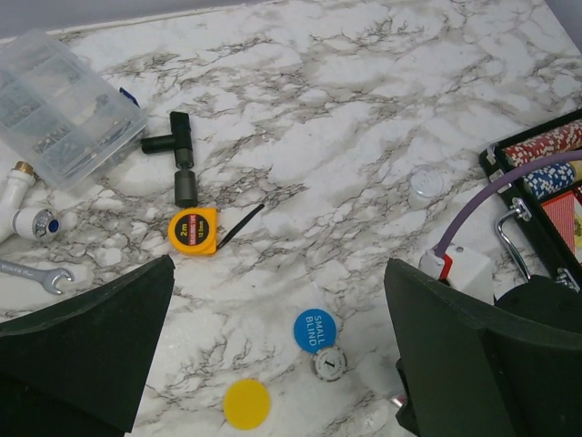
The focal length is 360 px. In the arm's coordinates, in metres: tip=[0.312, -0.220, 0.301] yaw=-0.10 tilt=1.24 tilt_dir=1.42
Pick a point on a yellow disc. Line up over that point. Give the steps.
Yellow disc: at (247, 401)
Going straight down, the gripper lands at: (256, 325)
Offset right in the picture ≈ -0.007 m
Offset up in the picture ≈ -0.079 m
Picture right, in the arm's axes = (cos(yaw), sin(yaw)) = (cos(-0.10), sin(-0.10)) = (0.995, -0.100)
Picture up, in the arm's axes = (-sin(yaw), cos(yaw)) = (0.100, 0.995)
Move = offset right * picture right + offset up * picture up = -0.007 * (0.995, -0.100) + (-0.079) * (0.100, 0.995) = (-0.015, -0.078) m
Target = tip + move = (0.312, -0.220) + (-0.015, -0.078) = (0.297, -0.298) m
Distance to move = sqrt((-0.015)^2 + (-0.078)^2) = 0.079 m
Lined up before moving (within 0.02 m)? 0.079 >= 0.02, so no
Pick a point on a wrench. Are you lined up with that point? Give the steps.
Wrench: at (47, 278)
Going straight down, the gripper lands at: (256, 325)
Offset right in the picture ≈ -0.238 m
Offset up in the picture ≈ 0.049 m
Picture right, in the arm's axes = (cos(yaw), sin(yaw)) = (cos(-0.10), sin(-0.10)) = (0.995, -0.100)
Picture up, in the arm's axes = (-sin(yaw), cos(yaw)) = (0.100, 0.995)
Move = offset right * picture right + offset up * picture up = -0.238 * (0.995, -0.100) + 0.049 * (0.100, 0.995) = (-0.232, 0.073) m
Target = tip + move = (0.312, -0.220) + (-0.232, 0.073) = (0.080, -0.147) m
Distance to move = sqrt((-0.232)^2 + 0.073^2) = 0.243 m
Lined up (within 0.02 m)? 0.243 >= 0.02, so no
